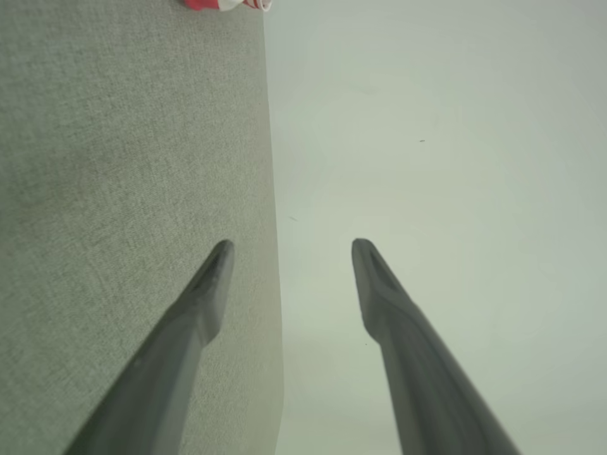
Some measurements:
the surface at (584, 88) camera depth: 492 millimetres.
the surface at (86, 366) z distance from camera: 130 millimetres.
spatial distance the surface at (249, 150) to the surface at (584, 88): 543 millimetres.
the surface at (249, 150) range from camera: 341 millimetres.
depth to the surface at (124, 248): 149 millimetres.
